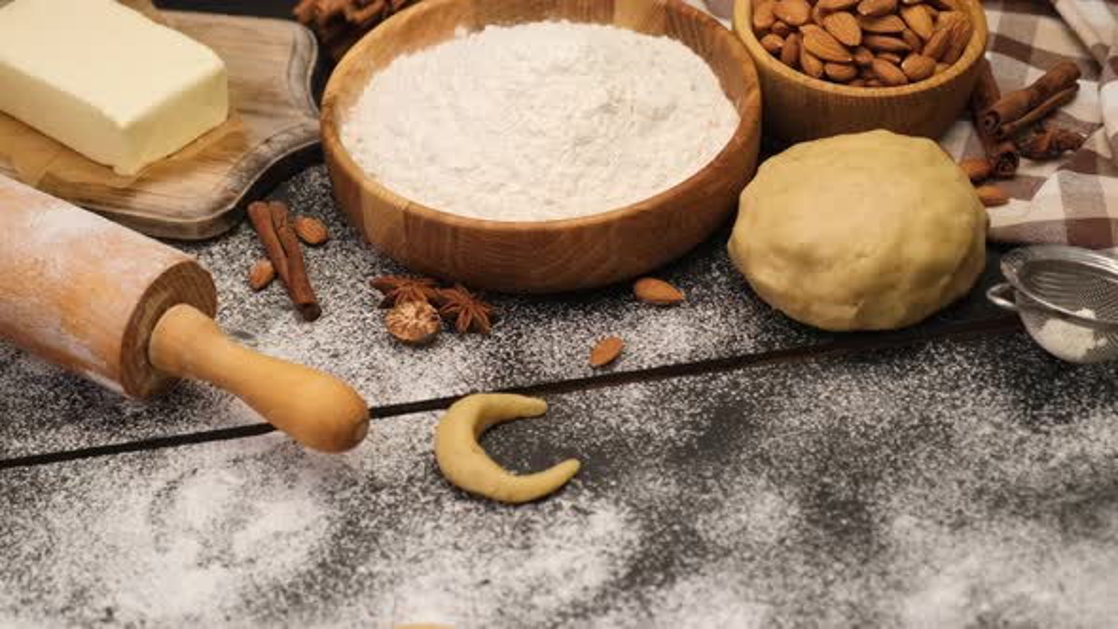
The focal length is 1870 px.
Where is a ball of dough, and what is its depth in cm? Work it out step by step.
Location: (861, 232)
Edges: (730, 239), (984, 228)
Apparent size = √((984 − 730)² + (239 − 228)²) = 254 px
Real size ≈ 11.2 cm
Distance = focal length × real size ÷ apparent size = 1870 × 11.2 ÷ 254 = 82.5 cm
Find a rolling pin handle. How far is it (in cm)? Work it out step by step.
Location: (262, 381)
Edges: (156, 328), (364, 434)
Apparent size = √((364 − 156)² + (434 − 328)²) = 233 px
Real size ≈ 9.7 cm
Distance = focal length × real size ÷ apparent size = 1870 × 9.7 ÷ 233 = 77.8 cm
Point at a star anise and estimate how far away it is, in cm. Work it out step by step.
Location: (406, 288)
Edges: (370, 283), (438, 290)
Apparent size = √((438 − 370)² + (290 − 283)²) = 68 px
Real size ≈ 3.2 cm
Distance = focal length × real size ÷ apparent size = 1870 × 3.2 ÷ 68 = 88.0 cm
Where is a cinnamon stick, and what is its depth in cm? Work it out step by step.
Location: (285, 254)
Edges: (260, 201), (315, 319)
Apparent size = √((315 − 260)² + (319 − 201)²) = 130 px
Real size ≈ 6.2 cm
Distance = focal length × real size ÷ apparent size = 1870 × 6.2 ÷ 130 = 89.2 cm
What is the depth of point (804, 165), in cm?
85.0
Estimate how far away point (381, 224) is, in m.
0.856
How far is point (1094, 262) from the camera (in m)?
0.838
